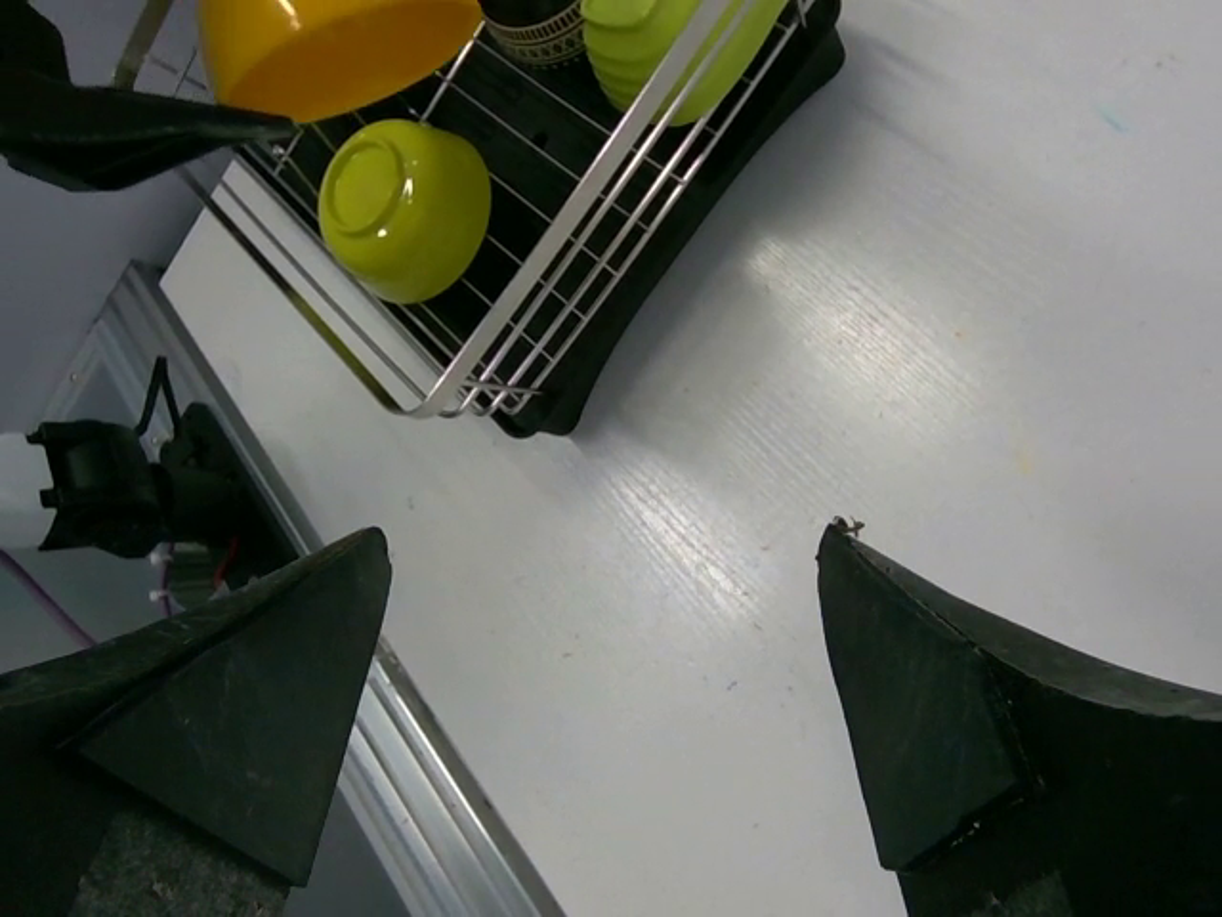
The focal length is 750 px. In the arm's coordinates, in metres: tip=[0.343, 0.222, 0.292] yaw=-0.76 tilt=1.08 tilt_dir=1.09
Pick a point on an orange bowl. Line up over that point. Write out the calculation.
Orange bowl: pixel (298, 58)
Going straight down, the gripper lands at: (866, 556)
Error right in the image ≈ -0.143 m
Error up in the image ≈ 0.175 m
Image right, in the arm's axes = (cos(yaw), sin(yaw)) = (cos(-0.76), sin(-0.76)) = (0.725, -0.689)
Image up, in the arm's axes = (-sin(yaw), cos(yaw)) = (0.689, 0.725)
Move = error right × image right + error up × image up = -0.143 × (0.725, -0.689) + 0.175 × (0.689, 0.725) = (0.017, 0.225) m
Target = tip + move = (0.343, 0.222) + (0.017, 0.225) = (0.360, 0.447) m
Length of the move = √(0.017² + 0.225²) = 0.226 m
Lined up to begin with (within 0.02 m)? 0.226 ≥ 0.02, so no
